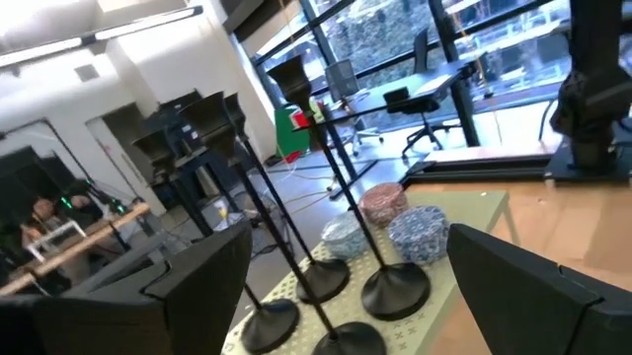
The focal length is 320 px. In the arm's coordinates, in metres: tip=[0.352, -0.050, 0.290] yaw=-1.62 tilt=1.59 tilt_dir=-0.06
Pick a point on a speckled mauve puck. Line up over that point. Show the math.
Speckled mauve puck: at (382, 201)
Going straight down, the gripper lands: below the image
Offset right in the image ≈ 0.028 m
Offset up in the image ≈ 0.289 m
Image right, in the arm's axes = (cos(yaw), sin(yaw)) = (cos(-1.62), sin(-1.62)) = (-0.049, -0.999)
Image up, in the arm's axes = (-sin(yaw), cos(yaw)) = (0.999, -0.049)
Move = offset right * image right + offset up * image up = 0.028 * (-0.049, -0.999) + 0.289 * (0.999, -0.049) = (0.287, -0.042) m
Target = tip + move = (0.352, -0.050) + (0.287, -0.042) = (0.639, -0.092) m
Distance to move = sqrt(0.287^2 + (-0.042)^2) = 0.290 m
Lined up before the move (within 0.02 m)? 0.290 >= 0.02, so no
